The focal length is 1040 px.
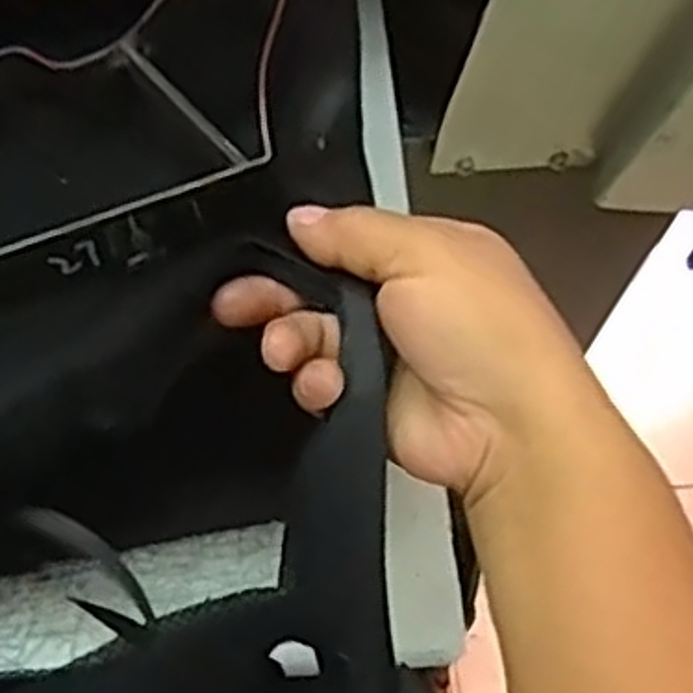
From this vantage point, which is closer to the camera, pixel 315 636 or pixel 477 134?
pixel 315 636

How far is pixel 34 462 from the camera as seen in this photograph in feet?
1.31

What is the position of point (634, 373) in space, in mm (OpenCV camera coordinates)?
(708, 77, 2651)

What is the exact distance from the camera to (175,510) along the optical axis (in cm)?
44.4

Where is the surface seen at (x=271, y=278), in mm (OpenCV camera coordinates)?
(-27, -23, 380)

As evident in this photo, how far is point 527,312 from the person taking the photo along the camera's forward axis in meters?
0.33

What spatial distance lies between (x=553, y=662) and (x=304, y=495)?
0.10 m

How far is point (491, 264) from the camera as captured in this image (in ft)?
1.11

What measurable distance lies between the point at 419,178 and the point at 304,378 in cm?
31.7

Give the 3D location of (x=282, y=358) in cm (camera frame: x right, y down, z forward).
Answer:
(-2.1, 0.5, 34.9)

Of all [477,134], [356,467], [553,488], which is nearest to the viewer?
[553,488]

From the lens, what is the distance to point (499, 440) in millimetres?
337

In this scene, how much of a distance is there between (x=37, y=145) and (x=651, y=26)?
11.39 inches

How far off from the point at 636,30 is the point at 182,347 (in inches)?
11.47

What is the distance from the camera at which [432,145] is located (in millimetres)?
628

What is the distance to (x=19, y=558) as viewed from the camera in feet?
1.46

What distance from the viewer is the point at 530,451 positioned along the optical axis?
0.33m

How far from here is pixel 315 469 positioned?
36.5 centimetres

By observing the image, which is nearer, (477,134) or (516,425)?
(516,425)

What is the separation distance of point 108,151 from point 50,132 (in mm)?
26

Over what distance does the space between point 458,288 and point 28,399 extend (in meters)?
0.16

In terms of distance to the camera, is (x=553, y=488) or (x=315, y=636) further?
(x=315, y=636)

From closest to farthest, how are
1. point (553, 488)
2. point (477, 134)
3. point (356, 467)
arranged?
point (553, 488)
point (356, 467)
point (477, 134)
